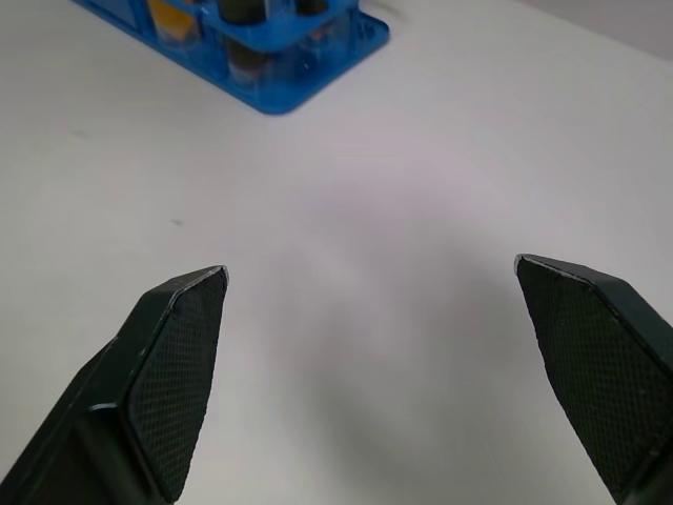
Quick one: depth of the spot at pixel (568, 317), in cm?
Roughly 8.0 centimetres.
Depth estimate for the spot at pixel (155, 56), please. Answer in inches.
The depth is 11.2 inches.
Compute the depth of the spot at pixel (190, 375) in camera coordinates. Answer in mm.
That's 76 millimetres.
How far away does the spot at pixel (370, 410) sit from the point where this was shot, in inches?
About 5.8 inches from the camera.
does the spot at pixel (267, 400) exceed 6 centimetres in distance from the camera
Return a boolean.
True
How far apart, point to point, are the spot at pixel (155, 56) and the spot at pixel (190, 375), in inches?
Around 11.0 inches.
